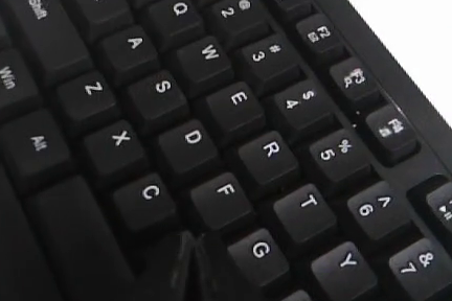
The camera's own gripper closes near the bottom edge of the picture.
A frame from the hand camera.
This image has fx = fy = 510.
Work out how the tool tip must move in its own frame to touch the keyboard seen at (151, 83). Use centimeters. Use signs: + is right and down and forward. -> -1.1, -3.9, +5.8
